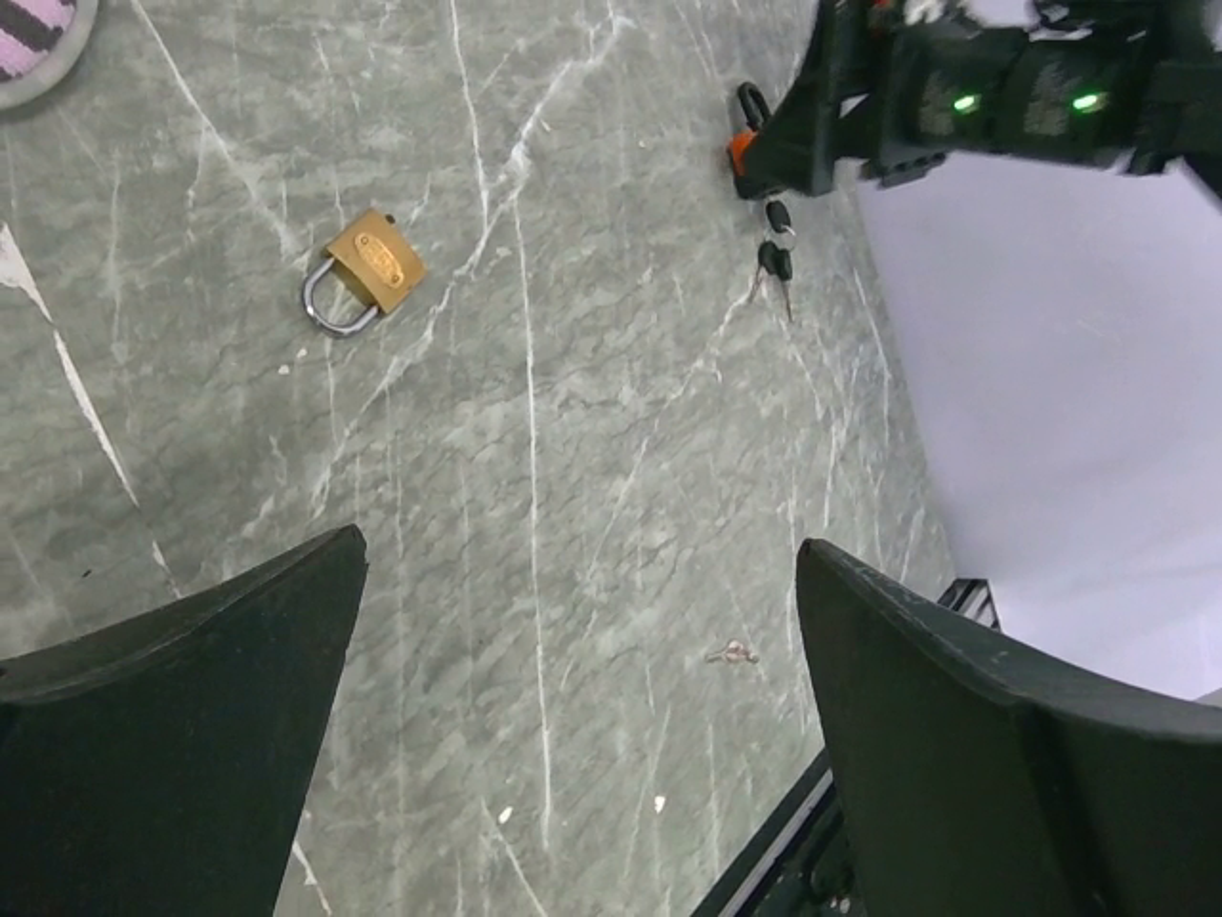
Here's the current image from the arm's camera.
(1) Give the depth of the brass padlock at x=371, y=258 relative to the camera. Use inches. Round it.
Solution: 13 in.
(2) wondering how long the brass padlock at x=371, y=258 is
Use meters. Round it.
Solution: 0.05 m.
